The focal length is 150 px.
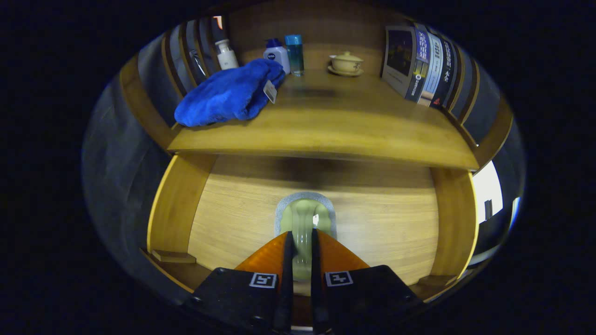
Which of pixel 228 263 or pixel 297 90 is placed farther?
pixel 297 90

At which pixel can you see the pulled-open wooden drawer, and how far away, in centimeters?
(233, 218), 25.9 centimeters

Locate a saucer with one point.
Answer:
[345,74]

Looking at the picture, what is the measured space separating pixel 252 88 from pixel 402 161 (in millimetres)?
222

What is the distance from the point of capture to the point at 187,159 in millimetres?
239

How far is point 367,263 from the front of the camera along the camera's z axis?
193 millimetres

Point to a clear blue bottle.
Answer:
[294,53]

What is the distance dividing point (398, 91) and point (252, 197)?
1.359 feet

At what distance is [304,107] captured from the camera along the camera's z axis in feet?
0.708

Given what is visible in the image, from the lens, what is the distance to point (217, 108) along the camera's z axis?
0.557 feet

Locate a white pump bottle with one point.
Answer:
(226, 54)

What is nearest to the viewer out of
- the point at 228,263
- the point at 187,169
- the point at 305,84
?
the point at 228,263

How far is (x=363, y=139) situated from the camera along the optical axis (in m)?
0.168

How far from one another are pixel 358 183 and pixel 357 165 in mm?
44

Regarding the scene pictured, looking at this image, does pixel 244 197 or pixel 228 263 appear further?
pixel 244 197

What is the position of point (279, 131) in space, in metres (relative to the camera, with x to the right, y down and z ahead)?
(-0.030, -0.061, 0.188)

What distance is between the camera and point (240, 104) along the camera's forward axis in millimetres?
166

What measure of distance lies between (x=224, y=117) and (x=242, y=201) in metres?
0.180

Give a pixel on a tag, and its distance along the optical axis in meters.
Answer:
[270,92], 0.216 meters

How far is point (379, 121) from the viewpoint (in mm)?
186

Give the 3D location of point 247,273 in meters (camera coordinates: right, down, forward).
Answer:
(-0.029, 0.062, 0.061)

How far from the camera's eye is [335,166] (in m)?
0.300
